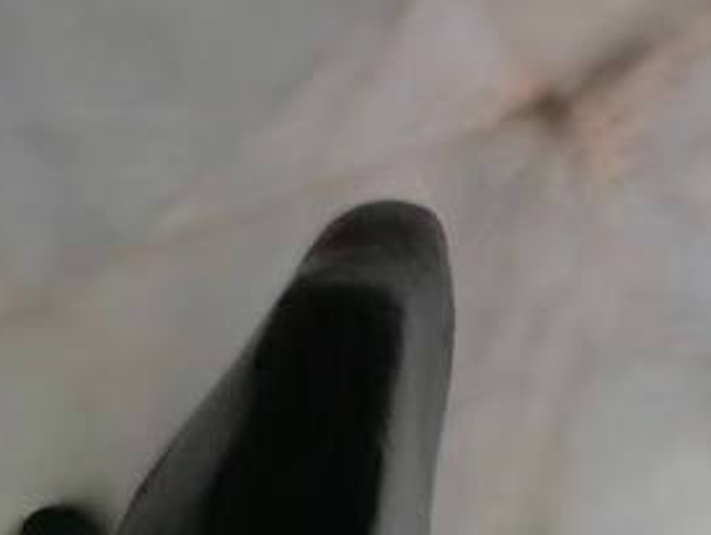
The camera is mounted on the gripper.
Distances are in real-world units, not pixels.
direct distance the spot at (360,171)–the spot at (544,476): 23.6 centimeters
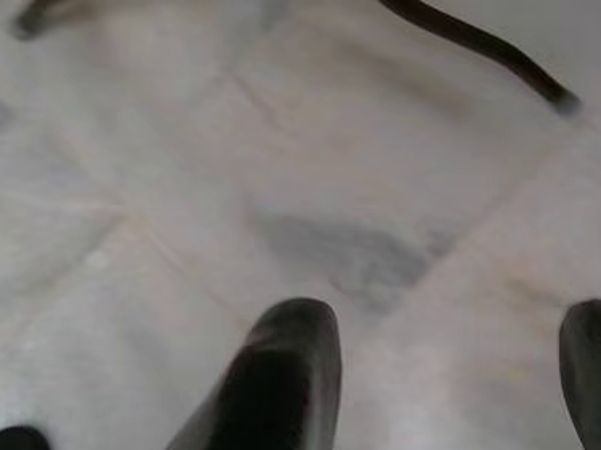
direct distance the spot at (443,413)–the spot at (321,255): 20.7 centimeters
